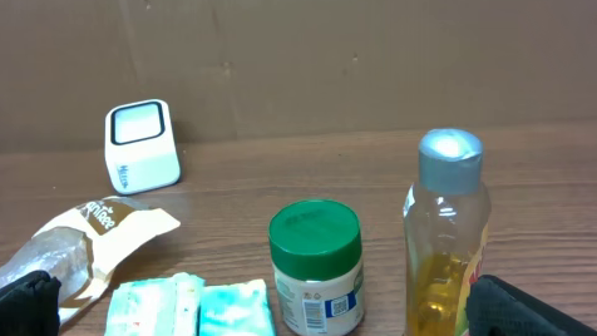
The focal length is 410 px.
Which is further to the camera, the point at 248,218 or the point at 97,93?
the point at 97,93

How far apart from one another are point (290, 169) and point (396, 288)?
0.239 metres

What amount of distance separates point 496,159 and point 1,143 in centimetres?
83.1

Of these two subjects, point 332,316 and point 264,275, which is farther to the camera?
point 264,275

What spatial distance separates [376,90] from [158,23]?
335 millimetres

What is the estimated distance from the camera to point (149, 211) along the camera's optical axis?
403 mm

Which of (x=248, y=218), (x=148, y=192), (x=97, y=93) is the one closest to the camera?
(x=248, y=218)

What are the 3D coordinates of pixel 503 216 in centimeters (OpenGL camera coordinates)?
(20.0, -4.7, -41.1)

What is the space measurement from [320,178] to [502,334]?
0.426 meters

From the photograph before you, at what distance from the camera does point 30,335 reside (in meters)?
0.078

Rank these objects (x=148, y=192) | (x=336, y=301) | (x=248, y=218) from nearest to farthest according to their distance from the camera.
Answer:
1. (x=336, y=301)
2. (x=248, y=218)
3. (x=148, y=192)

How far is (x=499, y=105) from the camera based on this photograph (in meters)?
0.578

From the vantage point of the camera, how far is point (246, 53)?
58.4 cm

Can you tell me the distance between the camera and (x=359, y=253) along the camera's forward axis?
28.0cm

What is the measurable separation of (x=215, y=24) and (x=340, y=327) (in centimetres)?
44.8

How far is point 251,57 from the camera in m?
0.586

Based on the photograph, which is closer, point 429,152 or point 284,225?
point 429,152

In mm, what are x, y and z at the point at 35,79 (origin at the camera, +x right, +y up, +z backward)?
(-445, 149, -651)

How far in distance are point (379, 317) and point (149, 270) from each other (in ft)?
0.715

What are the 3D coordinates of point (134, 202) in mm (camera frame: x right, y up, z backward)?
(-180, -38, -438)

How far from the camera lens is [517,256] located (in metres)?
0.361

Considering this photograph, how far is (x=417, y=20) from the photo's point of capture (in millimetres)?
535

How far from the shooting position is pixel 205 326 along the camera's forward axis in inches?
11.36
